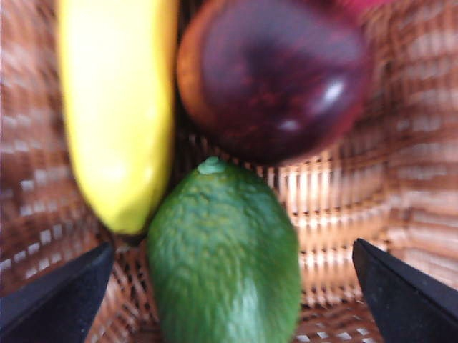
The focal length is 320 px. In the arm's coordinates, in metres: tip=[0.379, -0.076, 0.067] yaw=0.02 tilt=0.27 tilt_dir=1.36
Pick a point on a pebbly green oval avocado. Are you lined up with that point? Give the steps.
Pebbly green oval avocado: pixel (223, 253)
Spot straight below the gripper: (236, 249)
Error right in the picture ≈ -0.006 m
Error up in the picture ≈ 0.005 m
Picture right, in the arm's axes = (cos(yaw), sin(yaw)) = (cos(0.02), sin(0.02)) = (1.000, 0.020)
Picture up, in the arm's axes = (-sin(yaw), cos(yaw)) = (-0.020, 1.000)
Move = error right × picture right + error up × picture up = -0.006 × (1.000, 0.020) + 0.005 × (-0.020, 1.000) = (-0.006, 0.005) m
Goal = tip + move = (0.379, -0.076) + (-0.006, 0.005) = (0.373, -0.071) m
Distance to move = √((-0.006)² + 0.005²) = 0.008 m
Lined up (within 0.02 m)? 0.008 < 0.02, so yes
